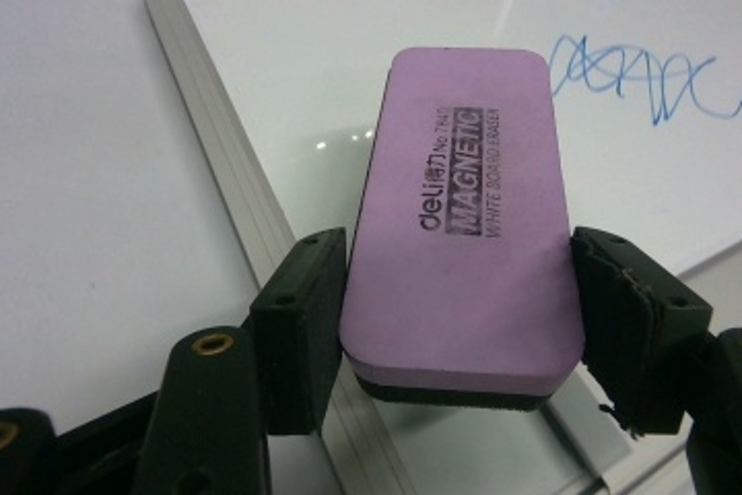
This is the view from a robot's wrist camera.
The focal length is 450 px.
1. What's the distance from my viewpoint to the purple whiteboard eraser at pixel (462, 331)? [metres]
0.085 m.
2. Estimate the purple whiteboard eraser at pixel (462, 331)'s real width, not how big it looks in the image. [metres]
0.045 m.
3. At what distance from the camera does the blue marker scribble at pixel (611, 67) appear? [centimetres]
25.9 cm.
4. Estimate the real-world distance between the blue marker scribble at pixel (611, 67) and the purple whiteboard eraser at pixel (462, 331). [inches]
9.3 in.
